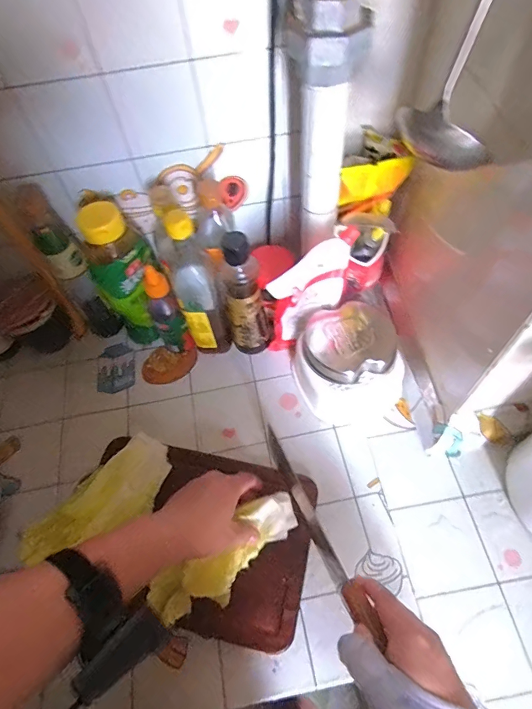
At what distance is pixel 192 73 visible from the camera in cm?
47.1

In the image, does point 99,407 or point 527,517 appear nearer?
point 527,517

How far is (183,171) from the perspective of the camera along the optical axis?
0.567 meters

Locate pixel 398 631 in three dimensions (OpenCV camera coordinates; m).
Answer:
(0.109, 0.229, 0.341)

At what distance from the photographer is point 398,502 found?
0.541 meters

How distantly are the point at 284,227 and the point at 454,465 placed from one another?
0.435 meters

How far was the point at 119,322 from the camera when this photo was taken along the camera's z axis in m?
0.698

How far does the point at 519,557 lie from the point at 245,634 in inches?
13.17

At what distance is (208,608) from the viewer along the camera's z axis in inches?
18.35

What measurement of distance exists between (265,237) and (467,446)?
43.3cm

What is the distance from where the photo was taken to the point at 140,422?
63.3cm

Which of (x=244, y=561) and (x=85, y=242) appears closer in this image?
(x=244, y=561)

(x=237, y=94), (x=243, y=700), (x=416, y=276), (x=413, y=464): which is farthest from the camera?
(x=416, y=276)

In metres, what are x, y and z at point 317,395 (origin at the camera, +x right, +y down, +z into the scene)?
(0.078, 0.062, 0.622)

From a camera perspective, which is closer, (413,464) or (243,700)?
(243,700)

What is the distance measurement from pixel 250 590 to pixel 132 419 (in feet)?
0.983

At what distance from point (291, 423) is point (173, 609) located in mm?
273

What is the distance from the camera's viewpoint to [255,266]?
1.736 ft

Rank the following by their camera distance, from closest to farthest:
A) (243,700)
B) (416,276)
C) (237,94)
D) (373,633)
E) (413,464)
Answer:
1. (373,633)
2. (243,700)
3. (237,94)
4. (413,464)
5. (416,276)

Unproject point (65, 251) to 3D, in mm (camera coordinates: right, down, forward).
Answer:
(-267, -138, 552)

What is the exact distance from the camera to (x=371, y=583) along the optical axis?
15.17 inches

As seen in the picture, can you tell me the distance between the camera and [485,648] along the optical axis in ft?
1.496

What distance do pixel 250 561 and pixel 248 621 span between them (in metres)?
0.062
